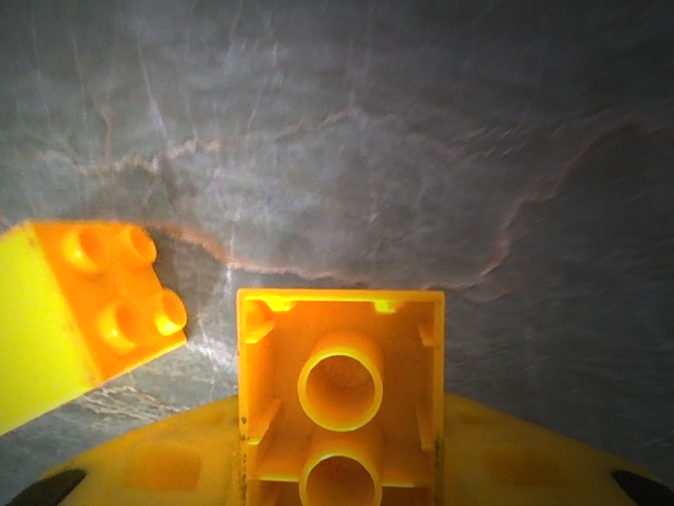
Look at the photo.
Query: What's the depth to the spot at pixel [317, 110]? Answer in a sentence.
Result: I'd say 107 mm.
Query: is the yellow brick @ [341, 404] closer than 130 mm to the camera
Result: Yes.
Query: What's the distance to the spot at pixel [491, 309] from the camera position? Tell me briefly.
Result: Looks like 103 mm.
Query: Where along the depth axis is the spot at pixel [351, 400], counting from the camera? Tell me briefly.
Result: Maybe 83 mm.
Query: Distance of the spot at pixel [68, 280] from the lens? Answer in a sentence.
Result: It's about 88 mm away.
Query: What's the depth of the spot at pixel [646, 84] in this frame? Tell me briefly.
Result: Estimated at 95 mm.
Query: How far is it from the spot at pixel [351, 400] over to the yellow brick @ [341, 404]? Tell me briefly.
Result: Close to 2 mm.
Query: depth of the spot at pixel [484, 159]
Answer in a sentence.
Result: It's 101 mm away.
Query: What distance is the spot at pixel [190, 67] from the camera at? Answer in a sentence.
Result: Its depth is about 112 mm.
